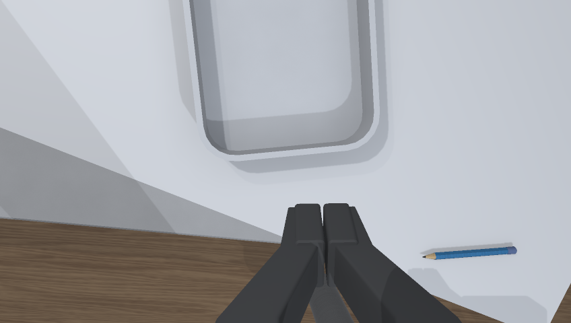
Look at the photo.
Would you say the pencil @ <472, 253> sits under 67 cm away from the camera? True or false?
true
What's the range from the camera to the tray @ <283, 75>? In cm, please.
around 34.2 cm
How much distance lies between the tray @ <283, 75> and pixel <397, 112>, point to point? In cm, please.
around 10.9 cm
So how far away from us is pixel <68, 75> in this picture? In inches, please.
around 12.9 in
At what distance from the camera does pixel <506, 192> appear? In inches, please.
around 15.1 in
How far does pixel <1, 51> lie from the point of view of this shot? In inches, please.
around 12.6 in
